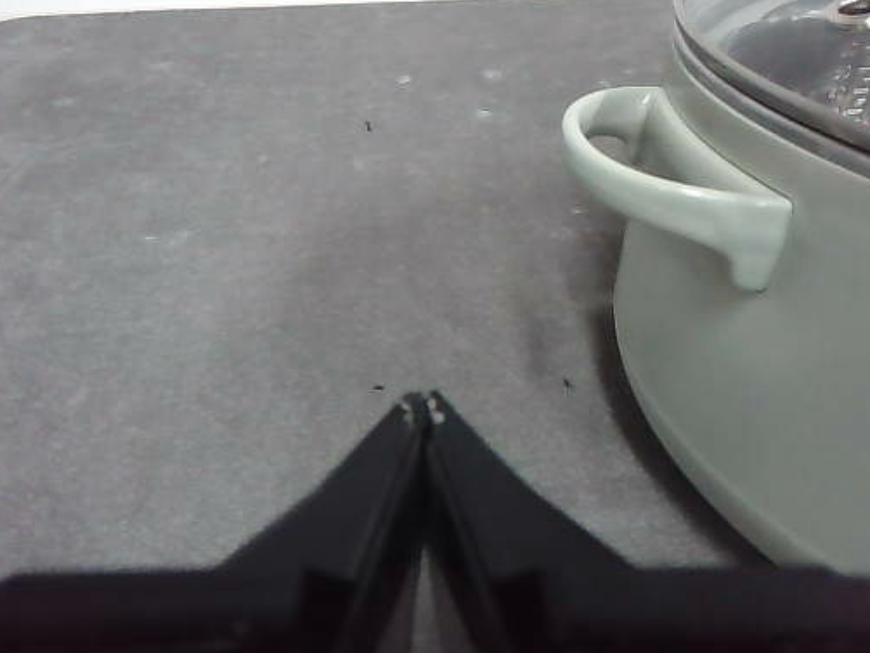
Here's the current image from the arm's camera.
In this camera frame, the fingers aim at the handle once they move up.
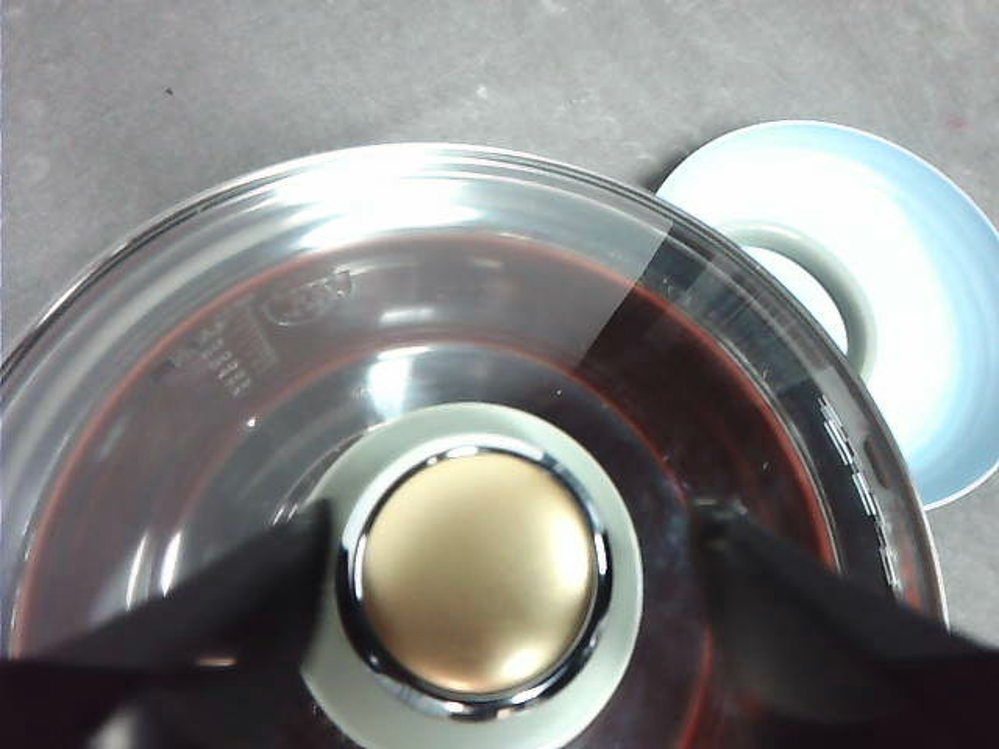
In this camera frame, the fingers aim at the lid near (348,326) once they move up.
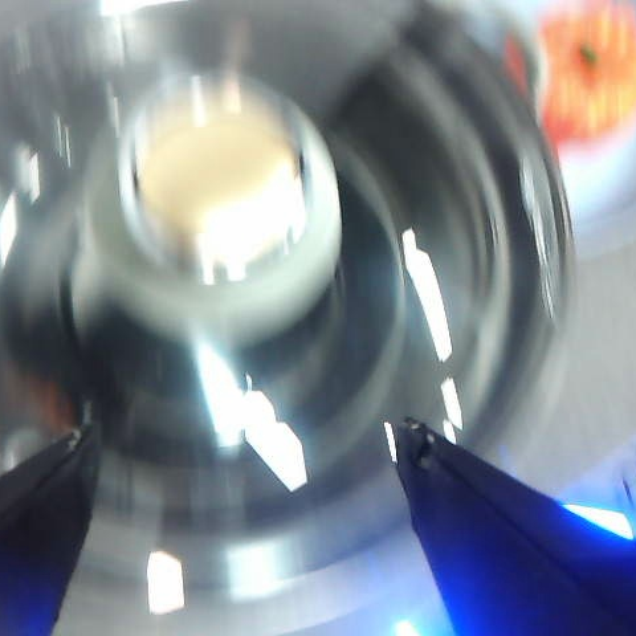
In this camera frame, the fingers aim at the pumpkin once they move up.
